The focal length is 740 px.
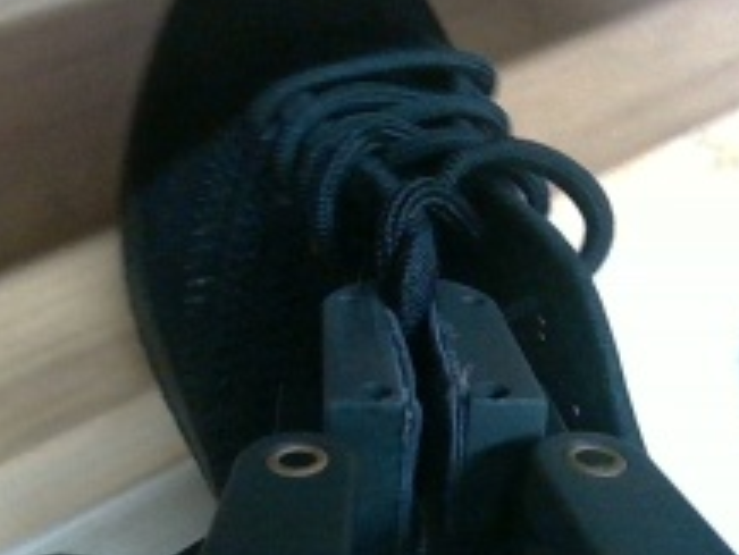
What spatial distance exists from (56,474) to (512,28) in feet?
0.74

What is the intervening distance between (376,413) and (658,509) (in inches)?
1.14

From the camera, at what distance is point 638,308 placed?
0.805 feet

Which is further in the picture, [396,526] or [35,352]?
[35,352]

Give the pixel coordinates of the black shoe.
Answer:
(277, 131)

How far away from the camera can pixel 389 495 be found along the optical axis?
81mm

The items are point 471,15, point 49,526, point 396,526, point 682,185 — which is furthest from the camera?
point 471,15

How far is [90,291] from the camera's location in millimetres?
218

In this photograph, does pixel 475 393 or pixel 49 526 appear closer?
pixel 475 393

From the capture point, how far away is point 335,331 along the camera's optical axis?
95mm

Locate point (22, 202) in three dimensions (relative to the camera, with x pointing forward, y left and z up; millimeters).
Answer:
(229, 109, 23)

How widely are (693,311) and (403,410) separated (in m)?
0.20

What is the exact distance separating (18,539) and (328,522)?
0.16m

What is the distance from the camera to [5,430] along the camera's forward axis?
195 millimetres

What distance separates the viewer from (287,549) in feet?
0.20

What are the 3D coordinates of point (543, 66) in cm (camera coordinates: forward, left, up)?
(28.4, -6.4, 7.8)

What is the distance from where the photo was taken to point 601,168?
26.5 centimetres

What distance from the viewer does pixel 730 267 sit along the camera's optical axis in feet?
0.85
